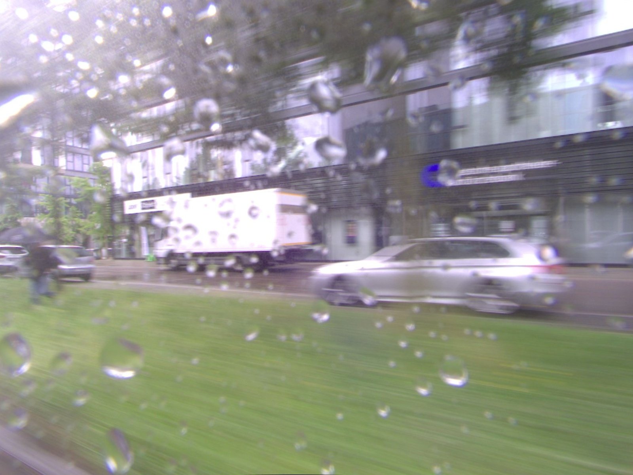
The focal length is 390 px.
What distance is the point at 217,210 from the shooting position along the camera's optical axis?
17.7 metres

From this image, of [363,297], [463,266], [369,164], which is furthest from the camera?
[369,164]

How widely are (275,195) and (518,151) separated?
406 inches

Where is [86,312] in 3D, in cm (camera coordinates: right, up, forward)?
(-446, -140, 726)

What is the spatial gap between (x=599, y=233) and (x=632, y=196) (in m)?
1.65

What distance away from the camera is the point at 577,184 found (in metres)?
15.9

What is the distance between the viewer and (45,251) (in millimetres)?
8168

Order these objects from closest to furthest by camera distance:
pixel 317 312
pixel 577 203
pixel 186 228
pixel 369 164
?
pixel 317 312, pixel 577 203, pixel 186 228, pixel 369 164

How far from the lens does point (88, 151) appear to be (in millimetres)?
10685

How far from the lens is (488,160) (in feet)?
55.7

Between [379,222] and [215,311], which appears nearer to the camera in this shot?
[215,311]

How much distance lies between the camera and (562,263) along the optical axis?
15629mm

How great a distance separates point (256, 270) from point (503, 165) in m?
12.0

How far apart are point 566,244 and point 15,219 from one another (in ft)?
159

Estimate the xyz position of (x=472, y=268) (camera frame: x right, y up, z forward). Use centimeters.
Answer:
(285, -55, 735)

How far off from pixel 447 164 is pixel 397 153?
1376 centimetres

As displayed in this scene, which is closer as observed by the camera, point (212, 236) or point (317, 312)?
point (317, 312)

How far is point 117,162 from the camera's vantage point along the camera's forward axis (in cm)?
1069

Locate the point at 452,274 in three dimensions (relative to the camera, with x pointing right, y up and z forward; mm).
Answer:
(2545, -663, 7492)

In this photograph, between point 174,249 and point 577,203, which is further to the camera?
point 174,249

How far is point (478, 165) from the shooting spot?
60.6 ft

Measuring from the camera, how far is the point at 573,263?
16044mm

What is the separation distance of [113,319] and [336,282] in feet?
14.5
